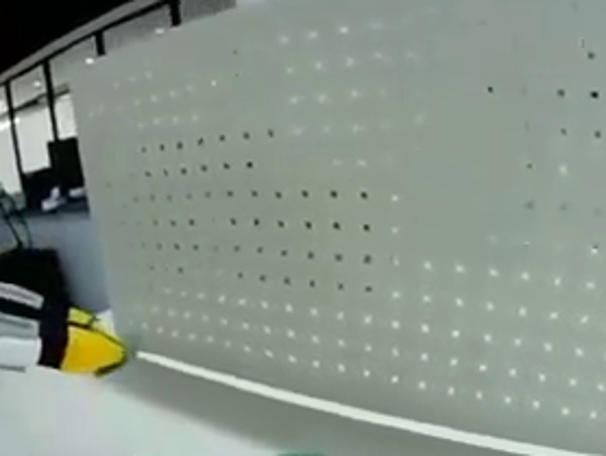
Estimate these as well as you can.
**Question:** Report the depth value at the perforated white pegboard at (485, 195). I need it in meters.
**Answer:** 0.31 m

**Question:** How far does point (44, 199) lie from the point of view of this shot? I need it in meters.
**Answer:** 2.58 m

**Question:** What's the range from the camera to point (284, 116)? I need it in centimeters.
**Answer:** 38 cm

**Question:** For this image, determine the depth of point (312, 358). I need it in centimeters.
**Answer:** 42 cm

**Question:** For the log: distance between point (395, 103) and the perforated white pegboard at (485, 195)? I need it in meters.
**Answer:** 0.09 m

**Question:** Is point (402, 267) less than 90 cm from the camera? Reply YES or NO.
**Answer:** YES

